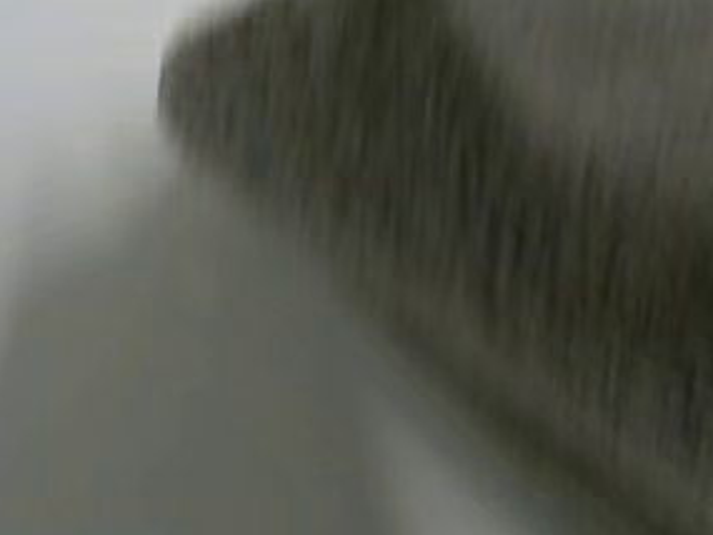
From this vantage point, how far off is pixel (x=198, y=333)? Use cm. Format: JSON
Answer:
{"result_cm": 20.5}
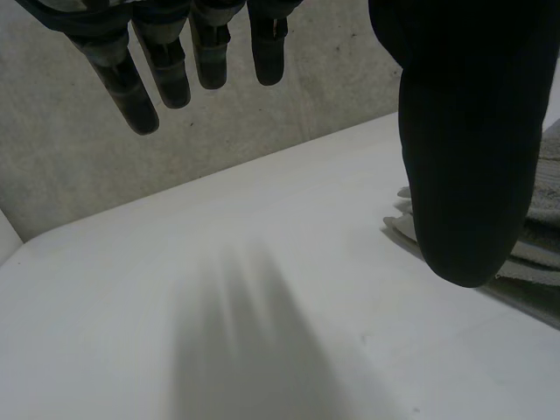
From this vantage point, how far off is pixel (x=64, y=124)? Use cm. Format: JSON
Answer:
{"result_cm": 58.1}
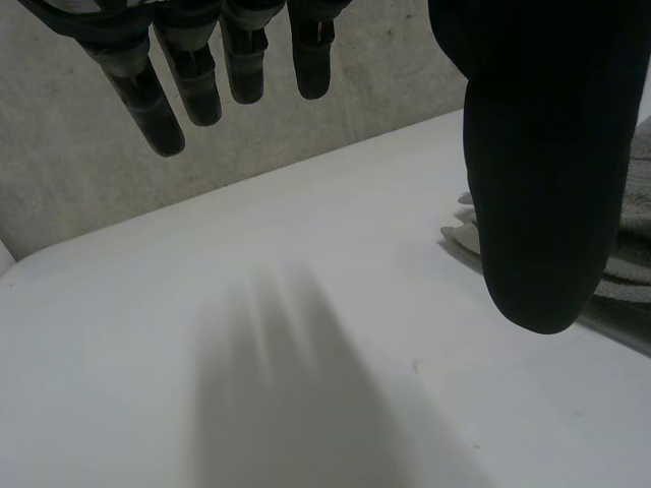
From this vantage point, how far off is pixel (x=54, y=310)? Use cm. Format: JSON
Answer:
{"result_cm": 38.5}
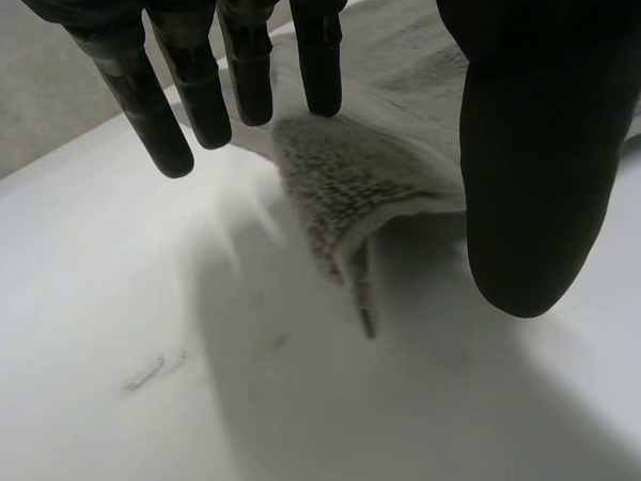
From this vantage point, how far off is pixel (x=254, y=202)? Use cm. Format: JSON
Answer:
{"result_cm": 22.3}
